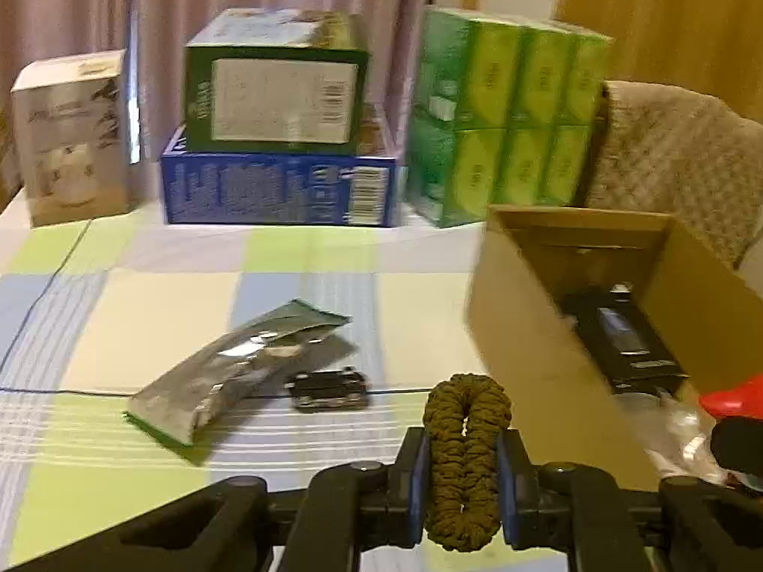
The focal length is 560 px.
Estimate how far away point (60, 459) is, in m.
0.332
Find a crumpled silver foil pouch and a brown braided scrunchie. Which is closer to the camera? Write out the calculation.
Crumpled silver foil pouch: at (233, 375), depth ≈ 38.6 cm
Brown braided scrunchie: at (466, 462), depth ≈ 12.9 cm
Comparison: 12.9 < 38.6
Closer: brown braided scrunchie
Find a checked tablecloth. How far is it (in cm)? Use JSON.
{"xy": [106, 311], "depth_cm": 46.6}
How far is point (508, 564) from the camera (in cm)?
35.5
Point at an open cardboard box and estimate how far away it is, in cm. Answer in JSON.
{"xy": [526, 311], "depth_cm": 41.8}
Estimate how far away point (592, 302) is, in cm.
55.1
